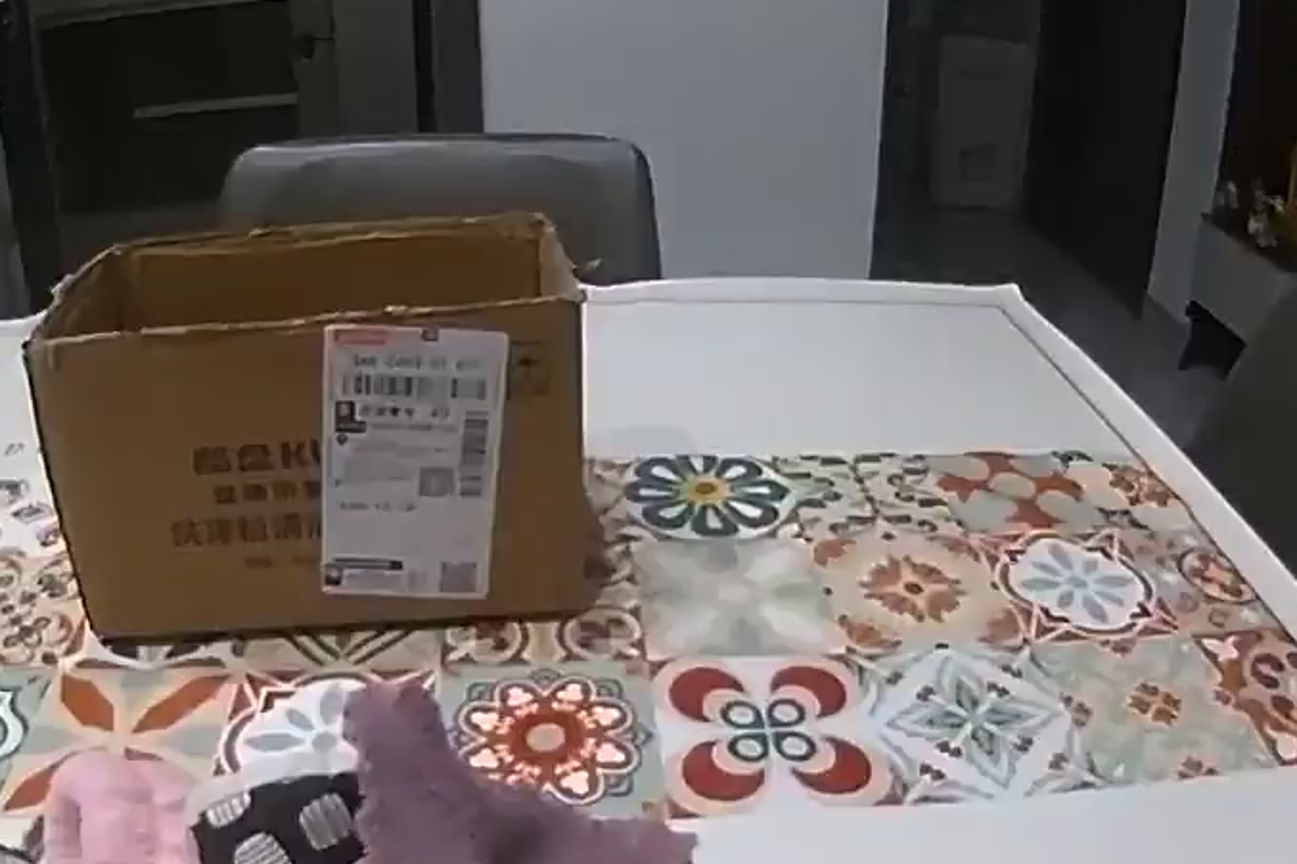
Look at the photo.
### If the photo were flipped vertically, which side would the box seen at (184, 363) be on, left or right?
Left.

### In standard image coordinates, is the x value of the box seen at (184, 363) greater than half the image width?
No.

